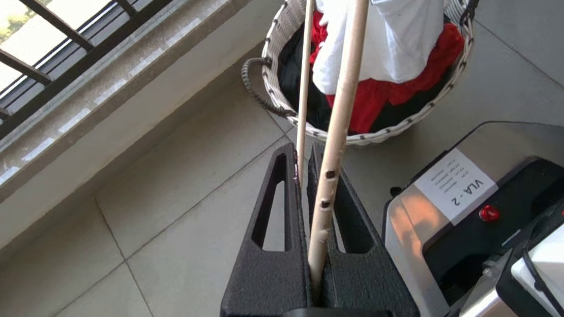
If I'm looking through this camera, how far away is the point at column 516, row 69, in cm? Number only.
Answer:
88.2
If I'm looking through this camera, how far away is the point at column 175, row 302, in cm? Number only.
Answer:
89.7
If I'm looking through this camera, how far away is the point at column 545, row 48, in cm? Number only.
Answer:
88.1
